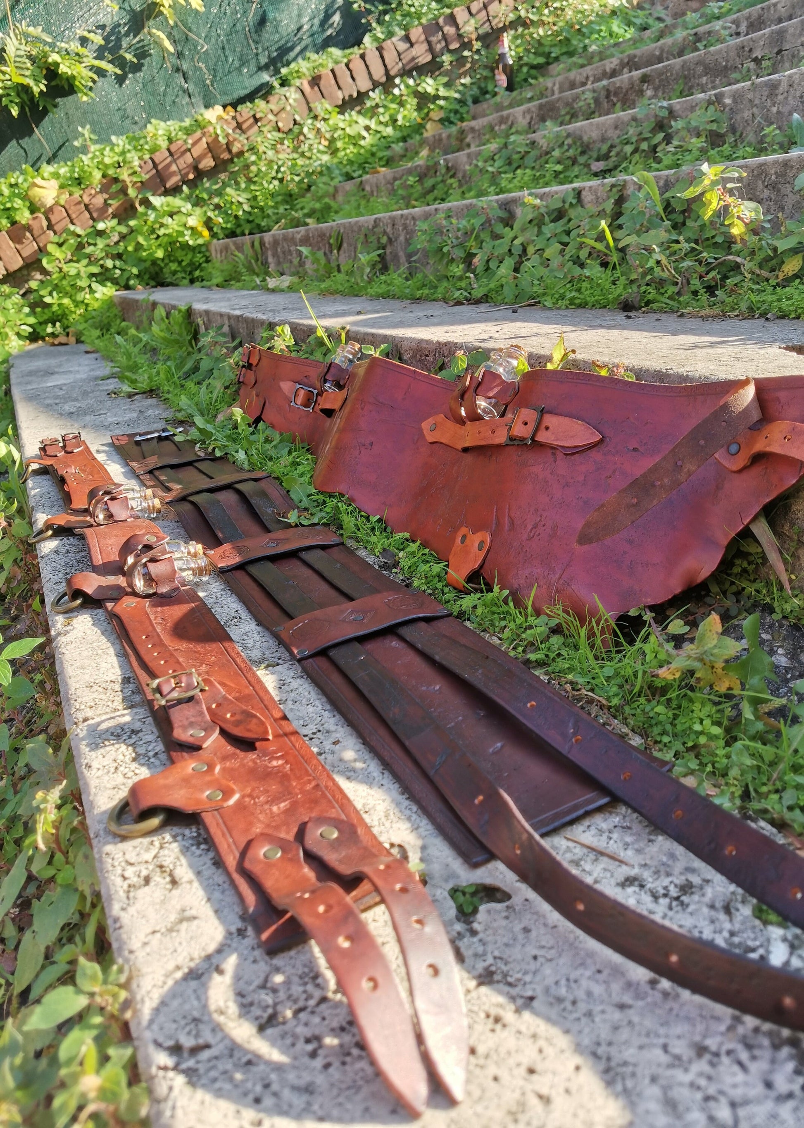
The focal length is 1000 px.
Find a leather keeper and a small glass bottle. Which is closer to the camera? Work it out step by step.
Leather keeper: at (355, 621), depth ≈ 72.1 cm
Small glass bottle: at (503, 369), depth ≈ 82.1 cm
Compare the depths: 72.1 < 82.1
Answer: leather keeper
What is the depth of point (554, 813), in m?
0.54
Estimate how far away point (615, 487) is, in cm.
68.7
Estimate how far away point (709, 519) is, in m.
0.64
